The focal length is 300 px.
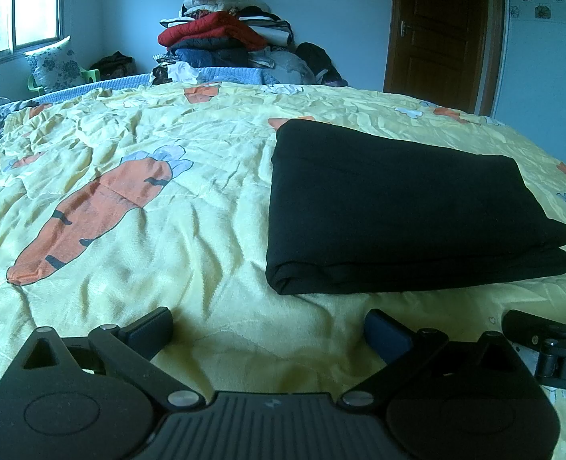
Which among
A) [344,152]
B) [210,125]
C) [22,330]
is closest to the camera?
[22,330]

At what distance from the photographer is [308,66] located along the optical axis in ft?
6.213

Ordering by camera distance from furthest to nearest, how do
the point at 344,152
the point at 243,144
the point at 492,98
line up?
the point at 492,98 → the point at 243,144 → the point at 344,152

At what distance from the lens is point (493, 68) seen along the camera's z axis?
3.562ft

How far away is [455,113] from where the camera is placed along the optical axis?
1.998 feet

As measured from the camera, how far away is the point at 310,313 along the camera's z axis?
149 mm

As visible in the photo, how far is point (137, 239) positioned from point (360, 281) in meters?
0.151

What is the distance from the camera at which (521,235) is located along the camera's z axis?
0.566 ft

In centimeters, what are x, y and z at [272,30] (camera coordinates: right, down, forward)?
(-6.2, -139.6, 175.3)

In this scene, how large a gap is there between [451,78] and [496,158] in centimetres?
240.6

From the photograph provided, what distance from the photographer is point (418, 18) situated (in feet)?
5.833

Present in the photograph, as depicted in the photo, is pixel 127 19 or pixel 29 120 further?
pixel 127 19

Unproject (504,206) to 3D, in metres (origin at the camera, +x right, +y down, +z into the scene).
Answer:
(0.191, -0.022, 0.204)

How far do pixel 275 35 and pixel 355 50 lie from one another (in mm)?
725

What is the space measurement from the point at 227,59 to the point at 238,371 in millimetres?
1872

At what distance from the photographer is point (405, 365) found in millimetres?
74

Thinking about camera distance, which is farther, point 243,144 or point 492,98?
point 492,98

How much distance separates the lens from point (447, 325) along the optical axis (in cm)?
14.3

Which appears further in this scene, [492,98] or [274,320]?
[492,98]

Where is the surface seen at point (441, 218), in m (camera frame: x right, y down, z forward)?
(0.108, -0.009, 0.183)

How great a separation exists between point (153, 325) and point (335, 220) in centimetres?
11.4

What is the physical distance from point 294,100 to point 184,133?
0.268 m

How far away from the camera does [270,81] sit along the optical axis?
1004 millimetres
